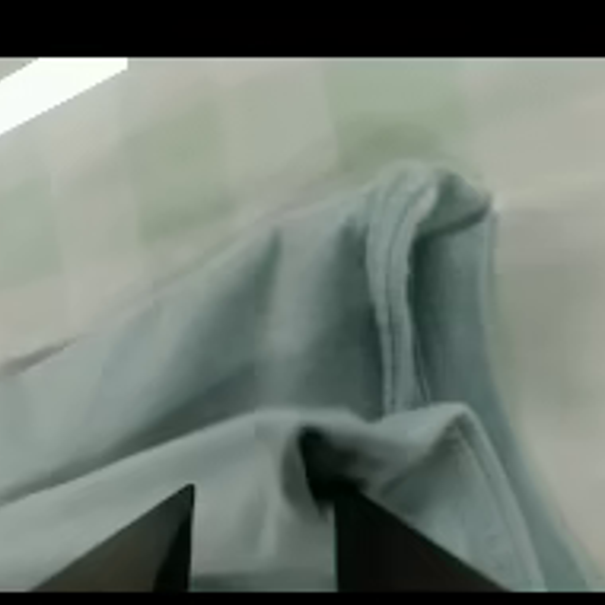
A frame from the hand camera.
[INFO] lens-to-spot at [358, 237] distance: 8.4 in
[INFO] the spot at [100, 265] rearward offset from the spot at [479, 520]: 3.1 in
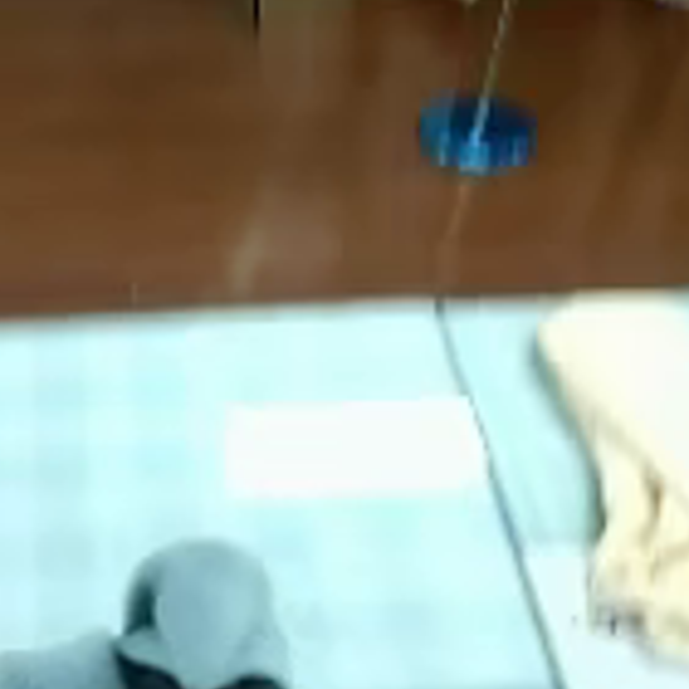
[INFO] lens-to-spot at [359, 520] distance: 32.3 in
